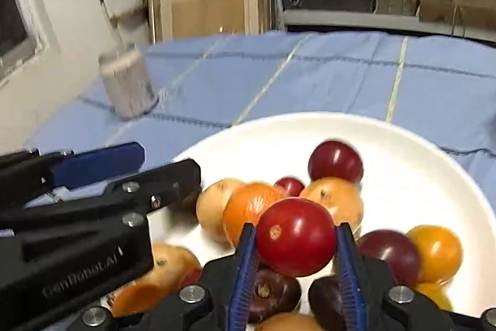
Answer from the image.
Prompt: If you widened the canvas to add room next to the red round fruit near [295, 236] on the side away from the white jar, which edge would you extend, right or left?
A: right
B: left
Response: A: right

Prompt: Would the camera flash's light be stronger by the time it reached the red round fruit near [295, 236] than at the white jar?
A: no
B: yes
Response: B: yes

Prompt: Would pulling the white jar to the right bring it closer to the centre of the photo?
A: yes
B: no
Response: A: yes

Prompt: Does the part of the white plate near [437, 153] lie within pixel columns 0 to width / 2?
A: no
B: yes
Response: A: no

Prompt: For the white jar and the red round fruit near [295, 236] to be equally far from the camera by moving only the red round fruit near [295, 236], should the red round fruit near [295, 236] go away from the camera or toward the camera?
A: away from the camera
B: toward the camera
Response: A: away from the camera

